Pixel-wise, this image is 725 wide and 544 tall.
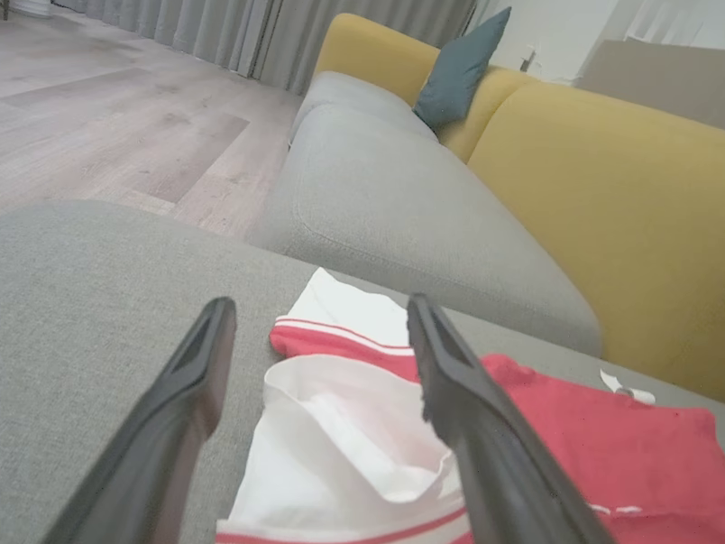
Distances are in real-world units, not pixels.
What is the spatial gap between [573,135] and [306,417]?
1107 mm

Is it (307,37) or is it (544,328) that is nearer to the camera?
(544,328)

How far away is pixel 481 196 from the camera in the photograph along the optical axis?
3.660ft

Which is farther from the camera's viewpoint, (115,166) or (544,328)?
(115,166)

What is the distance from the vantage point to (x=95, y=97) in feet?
5.539

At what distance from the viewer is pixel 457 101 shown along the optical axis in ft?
5.858

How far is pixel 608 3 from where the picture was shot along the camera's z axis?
1707 millimetres

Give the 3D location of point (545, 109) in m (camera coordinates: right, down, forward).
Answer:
(0.507, -0.454, 1.276)

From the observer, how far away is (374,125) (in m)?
1.320

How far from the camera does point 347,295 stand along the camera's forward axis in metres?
0.419

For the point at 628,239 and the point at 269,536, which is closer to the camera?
the point at 269,536

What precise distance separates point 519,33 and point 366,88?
91.4 centimetres

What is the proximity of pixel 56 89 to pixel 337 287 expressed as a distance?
1.826m

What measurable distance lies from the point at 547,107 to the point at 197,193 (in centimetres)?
105.0

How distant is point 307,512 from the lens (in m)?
0.190

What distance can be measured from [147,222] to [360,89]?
1.900 metres

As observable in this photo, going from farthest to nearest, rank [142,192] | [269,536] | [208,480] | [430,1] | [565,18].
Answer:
[430,1]
[565,18]
[142,192]
[208,480]
[269,536]

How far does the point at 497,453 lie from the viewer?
2.71 inches

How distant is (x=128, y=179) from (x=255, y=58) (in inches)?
100.67

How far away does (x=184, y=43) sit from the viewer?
328.9cm

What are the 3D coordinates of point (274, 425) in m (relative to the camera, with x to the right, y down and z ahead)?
(-0.043, 0.075, 0.213)

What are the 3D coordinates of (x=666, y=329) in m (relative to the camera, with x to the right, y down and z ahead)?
(0.461, 0.088, 0.705)

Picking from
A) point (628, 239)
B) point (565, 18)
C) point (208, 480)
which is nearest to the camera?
point (208, 480)
